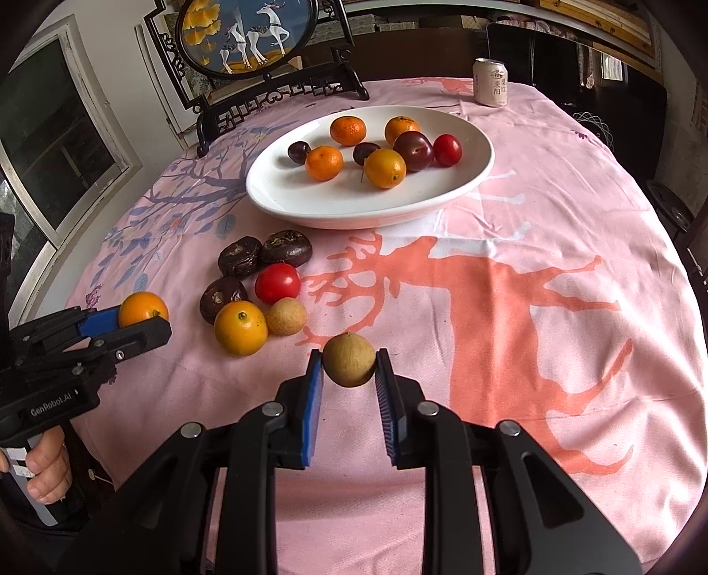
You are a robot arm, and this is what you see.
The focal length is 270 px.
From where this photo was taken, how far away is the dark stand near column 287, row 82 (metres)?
Its depth is about 0.465 metres.
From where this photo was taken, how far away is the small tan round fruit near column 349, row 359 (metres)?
Its depth is about 0.107 metres.
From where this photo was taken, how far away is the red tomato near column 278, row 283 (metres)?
Its depth is about 0.177 metres.
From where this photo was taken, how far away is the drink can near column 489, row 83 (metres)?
Its depth is about 0.324 metres.
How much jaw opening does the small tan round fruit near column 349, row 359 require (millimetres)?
I'd say 22 millimetres.
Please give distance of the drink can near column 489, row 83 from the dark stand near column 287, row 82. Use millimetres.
Around 417 millimetres, point to point.
